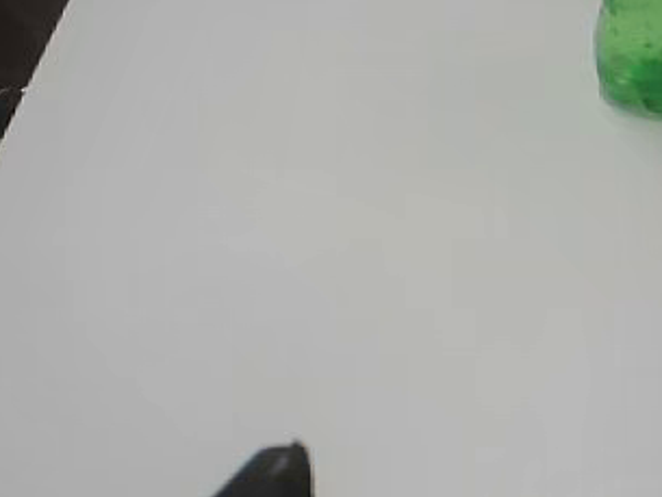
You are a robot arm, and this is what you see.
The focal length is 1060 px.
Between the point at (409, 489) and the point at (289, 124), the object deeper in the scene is the point at (289, 124).
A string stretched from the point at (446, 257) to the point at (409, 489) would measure 0.099 m.
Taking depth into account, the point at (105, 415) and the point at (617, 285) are 0.188 m apart.
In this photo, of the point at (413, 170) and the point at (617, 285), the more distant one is the point at (413, 170).
